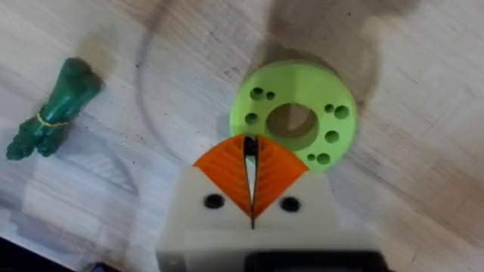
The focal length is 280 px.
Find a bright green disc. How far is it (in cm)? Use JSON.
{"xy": [291, 81], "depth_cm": 18.0}
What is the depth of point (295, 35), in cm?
18.4
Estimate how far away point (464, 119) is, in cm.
19.9
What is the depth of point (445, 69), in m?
0.18
